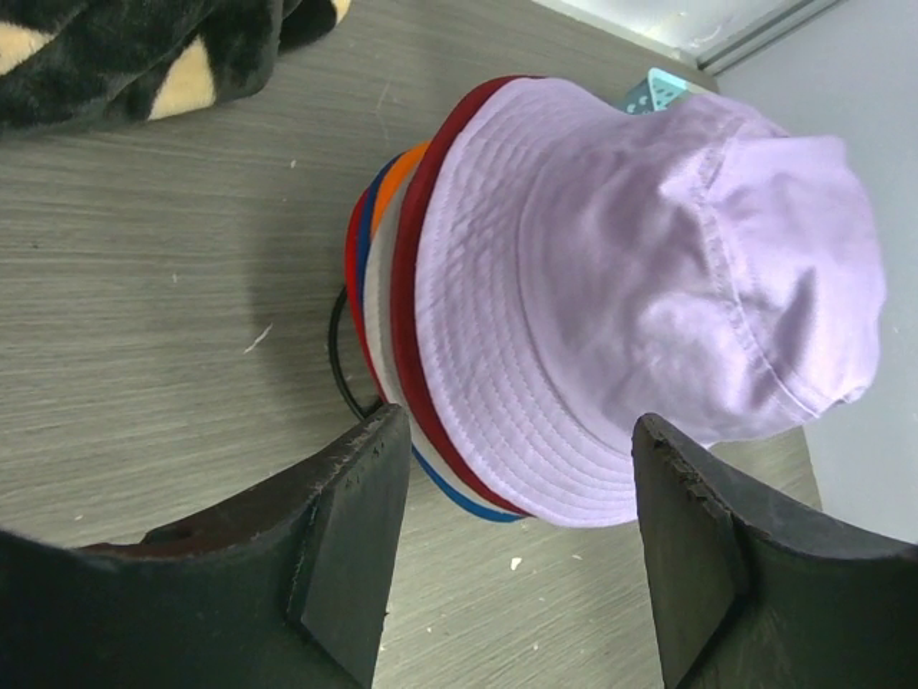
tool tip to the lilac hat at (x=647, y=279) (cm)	9
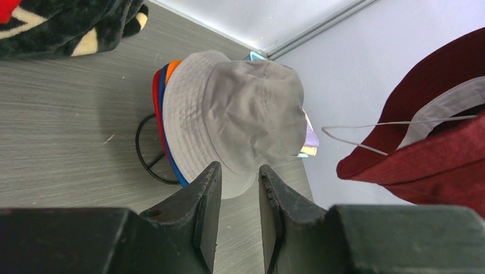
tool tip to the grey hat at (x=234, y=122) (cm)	15
